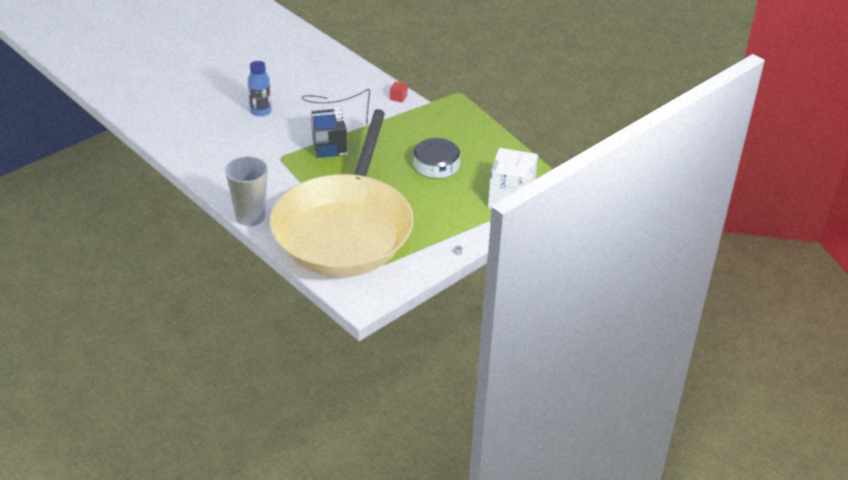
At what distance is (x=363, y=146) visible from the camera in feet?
7.152

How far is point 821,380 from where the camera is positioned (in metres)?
2.918

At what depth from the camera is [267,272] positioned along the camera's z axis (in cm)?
315.1

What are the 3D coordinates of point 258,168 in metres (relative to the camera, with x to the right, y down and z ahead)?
(-0.282, -0.122, 2.076)

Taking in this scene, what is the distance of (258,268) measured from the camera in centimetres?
316.2

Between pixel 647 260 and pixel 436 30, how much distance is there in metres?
2.383

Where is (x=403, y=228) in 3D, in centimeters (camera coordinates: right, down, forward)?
(-3.5, -1.9, 206.2)

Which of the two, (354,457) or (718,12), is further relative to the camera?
(718,12)

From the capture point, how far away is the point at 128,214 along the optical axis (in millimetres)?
3311

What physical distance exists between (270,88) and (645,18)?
7.133 feet

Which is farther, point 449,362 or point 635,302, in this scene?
point 449,362

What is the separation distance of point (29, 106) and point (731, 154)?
7.193 feet

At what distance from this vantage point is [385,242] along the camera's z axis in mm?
2062

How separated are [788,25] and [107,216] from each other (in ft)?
5.985

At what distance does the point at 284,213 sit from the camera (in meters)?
2.079

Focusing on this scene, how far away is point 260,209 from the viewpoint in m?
2.076

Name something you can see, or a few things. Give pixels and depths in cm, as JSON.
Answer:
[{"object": "pan", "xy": [343, 218], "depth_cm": 210.6}, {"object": "cup", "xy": [248, 189], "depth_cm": 202.9}]

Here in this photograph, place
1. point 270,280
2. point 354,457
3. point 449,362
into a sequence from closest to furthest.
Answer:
1. point 354,457
2. point 449,362
3. point 270,280
